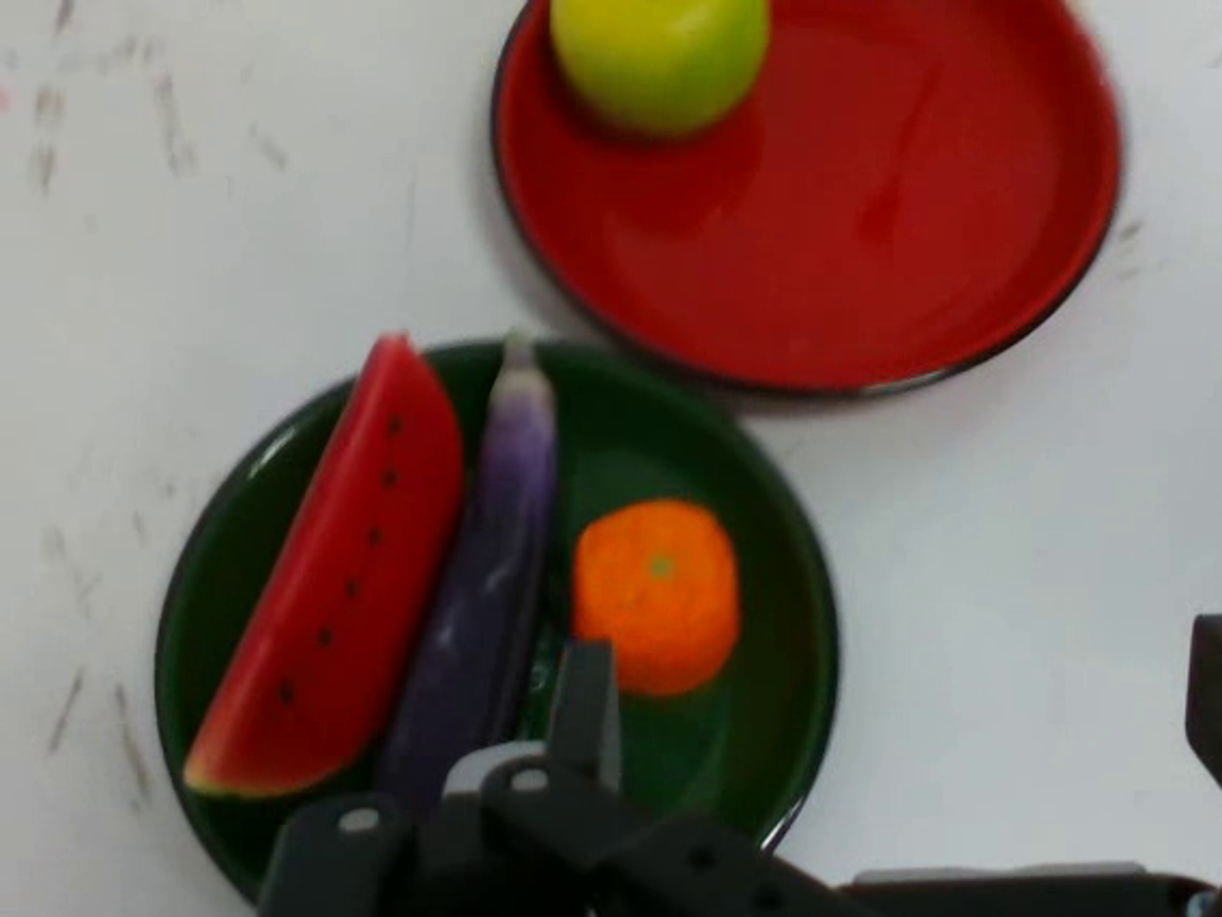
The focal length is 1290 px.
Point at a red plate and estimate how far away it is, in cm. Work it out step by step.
Location: (905, 217)
Edge pixels: (505, 197), (1117, 197)
Size in pixels = 1117 - 505 = 612 px
Physical size ≈ 22.4 cm
Depth = focal length × physical size / size in pixels = 1290 × 22.4 / 612 = 47.2 cm
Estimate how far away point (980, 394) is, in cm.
48.2
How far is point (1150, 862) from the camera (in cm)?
42.0
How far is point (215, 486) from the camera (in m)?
0.466
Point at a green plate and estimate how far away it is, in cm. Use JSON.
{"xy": [784, 561], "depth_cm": 43.2}
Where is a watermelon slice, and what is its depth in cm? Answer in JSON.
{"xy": [331, 578], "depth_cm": 38.3}
